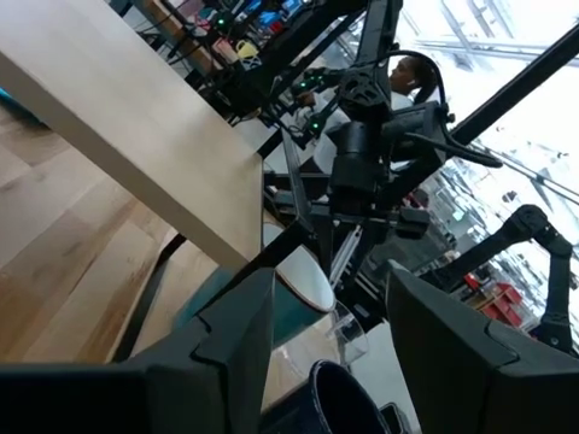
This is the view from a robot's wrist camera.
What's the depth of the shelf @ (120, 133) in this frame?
Its depth is about 18 cm.

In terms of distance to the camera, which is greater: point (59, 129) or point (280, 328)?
Looks like point (280, 328).

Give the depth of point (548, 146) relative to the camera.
The depth is 400 cm.

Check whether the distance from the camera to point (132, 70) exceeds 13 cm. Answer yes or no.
yes

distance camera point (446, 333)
I'd estimate 7 cm.

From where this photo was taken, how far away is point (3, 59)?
15 cm from the camera.

